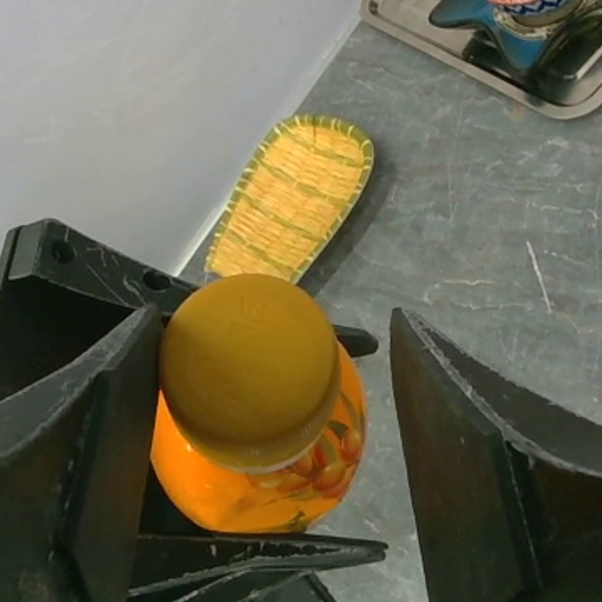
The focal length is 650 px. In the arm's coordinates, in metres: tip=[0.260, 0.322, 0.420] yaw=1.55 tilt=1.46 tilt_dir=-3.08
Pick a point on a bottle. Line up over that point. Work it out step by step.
Bottle: pixel (260, 417)
Spot straight below the gripper: (276, 322)
Offset right in the picture ≈ 0.001 m
Offset up in the picture ≈ -0.024 m
Picture right, in the arm's axes = (cos(yaw), sin(yaw)) = (cos(1.55), sin(1.55)) = (0.021, 1.000)
Picture up, in the arm's axes = (-sin(yaw), cos(yaw)) = (-1.000, 0.021)
Move = offset right × picture right + offset up × picture up = 0.001 × (0.021, 1.000) + (-0.024) × (-1.000, 0.021) = (0.024, 0.000) m
Target = tip + move = (0.260, 0.322) + (0.024, 0.000) = (0.284, 0.322) m
Distance to move = √(0.024² + 0.000²) = 0.024 m
Lined up before moving (within 0.02 m)? 0.024 ≥ 0.02, so no
